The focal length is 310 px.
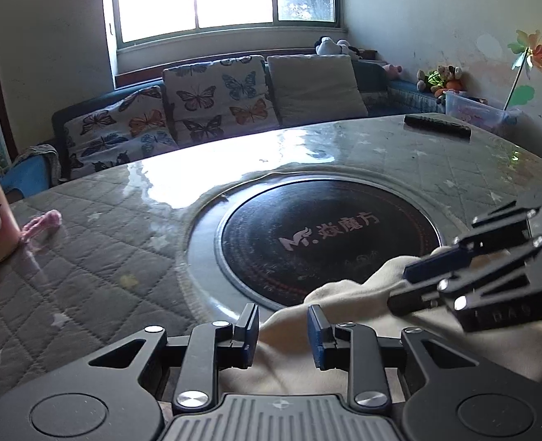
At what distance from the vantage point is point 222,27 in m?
2.29

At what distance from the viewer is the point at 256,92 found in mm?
1740

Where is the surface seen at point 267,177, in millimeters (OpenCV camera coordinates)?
(-5, -60, 428)

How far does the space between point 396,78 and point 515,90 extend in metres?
1.08

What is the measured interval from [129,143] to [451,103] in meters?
1.83

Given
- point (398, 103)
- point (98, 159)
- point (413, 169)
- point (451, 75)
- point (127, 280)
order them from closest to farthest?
1. point (127, 280)
2. point (413, 169)
3. point (98, 159)
4. point (451, 75)
5. point (398, 103)

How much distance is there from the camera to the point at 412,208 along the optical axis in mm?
344

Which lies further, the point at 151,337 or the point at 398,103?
the point at 398,103

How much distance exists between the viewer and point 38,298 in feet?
0.80

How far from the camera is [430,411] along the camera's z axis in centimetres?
4.8

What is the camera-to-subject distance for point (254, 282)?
25.8cm

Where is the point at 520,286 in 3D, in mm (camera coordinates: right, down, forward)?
(119, 30, 108)

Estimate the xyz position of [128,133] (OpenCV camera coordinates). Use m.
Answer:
(-0.779, -0.478, 1.502)

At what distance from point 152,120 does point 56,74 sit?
0.78 m

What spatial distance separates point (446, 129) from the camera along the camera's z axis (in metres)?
0.60

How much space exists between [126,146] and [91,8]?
100.2 cm

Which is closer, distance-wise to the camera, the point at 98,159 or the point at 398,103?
the point at 98,159

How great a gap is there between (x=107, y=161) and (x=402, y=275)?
154.0 centimetres

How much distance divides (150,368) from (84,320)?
20.3cm

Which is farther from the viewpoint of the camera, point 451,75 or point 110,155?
point 451,75

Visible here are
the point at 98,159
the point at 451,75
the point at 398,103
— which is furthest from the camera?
the point at 398,103

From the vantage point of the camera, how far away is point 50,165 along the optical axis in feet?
4.25

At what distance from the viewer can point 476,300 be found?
0.397 feet
